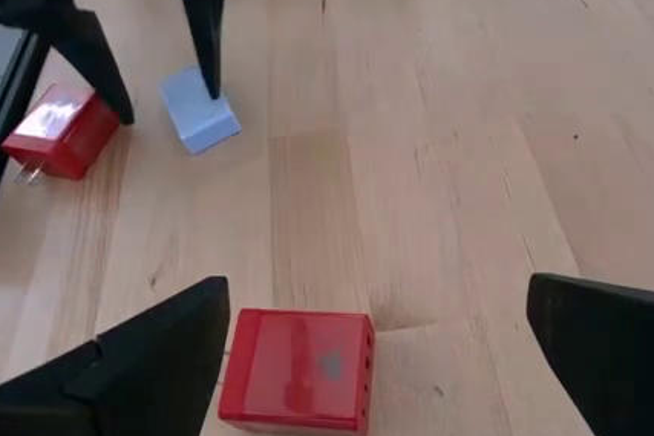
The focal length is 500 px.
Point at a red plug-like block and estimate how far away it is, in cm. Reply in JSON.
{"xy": [297, 375], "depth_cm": 19.1}
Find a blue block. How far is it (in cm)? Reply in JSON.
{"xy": [202, 115], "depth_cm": 30.1}
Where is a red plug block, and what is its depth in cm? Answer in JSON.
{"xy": [62, 133], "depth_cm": 29.9}
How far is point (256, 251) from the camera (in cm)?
25.9
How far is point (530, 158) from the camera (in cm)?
25.7
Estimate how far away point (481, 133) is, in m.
0.272
